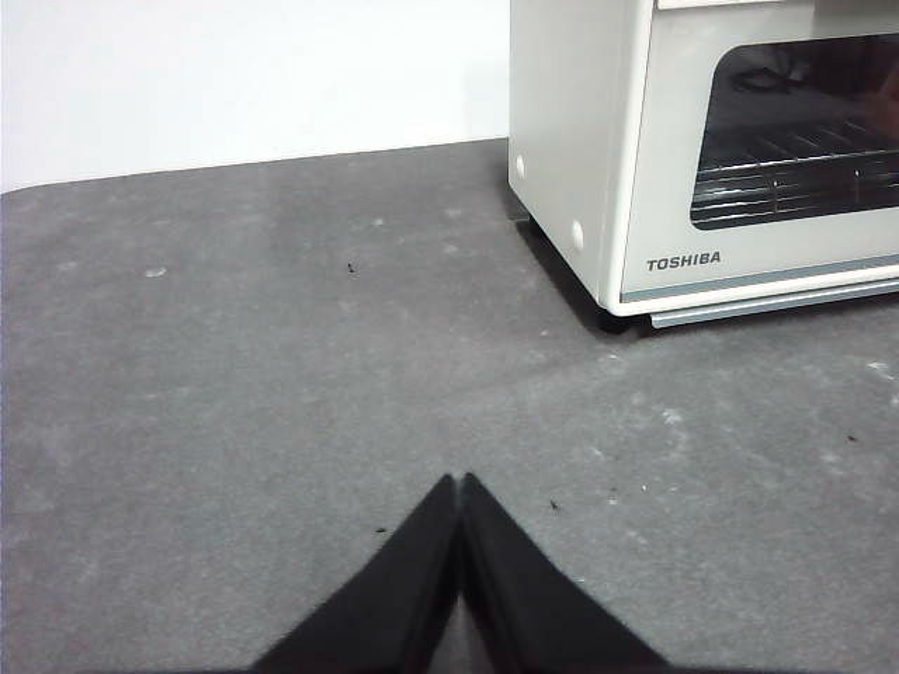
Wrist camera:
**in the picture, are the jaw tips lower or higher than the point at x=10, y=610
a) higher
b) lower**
a) higher

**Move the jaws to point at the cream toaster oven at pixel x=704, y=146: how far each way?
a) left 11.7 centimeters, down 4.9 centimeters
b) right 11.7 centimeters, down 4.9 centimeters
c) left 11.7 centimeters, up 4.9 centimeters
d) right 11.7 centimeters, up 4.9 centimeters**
d) right 11.7 centimeters, up 4.9 centimeters

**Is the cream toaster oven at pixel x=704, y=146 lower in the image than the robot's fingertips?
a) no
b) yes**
a) no

